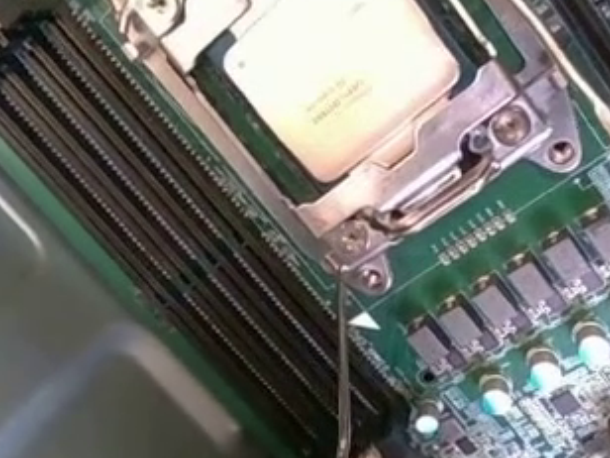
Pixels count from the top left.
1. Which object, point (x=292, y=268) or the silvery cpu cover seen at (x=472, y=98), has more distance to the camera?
Of point (x=292, y=268) and the silvery cpu cover seen at (x=472, y=98), the one with the larger depth is point (x=292, y=268).
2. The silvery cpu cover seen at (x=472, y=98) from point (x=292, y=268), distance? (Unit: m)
The vector from the silvery cpu cover seen at (x=472, y=98) to point (x=292, y=268) has a length of 0.066 m.
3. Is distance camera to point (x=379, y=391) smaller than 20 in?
yes
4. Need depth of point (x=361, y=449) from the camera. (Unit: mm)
Point (x=361, y=449) appears at a camera distance of 208 mm.
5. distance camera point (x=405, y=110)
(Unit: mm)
From the viewpoint of this photo, point (x=405, y=110) is 177 mm away.
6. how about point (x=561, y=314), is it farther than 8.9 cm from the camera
yes
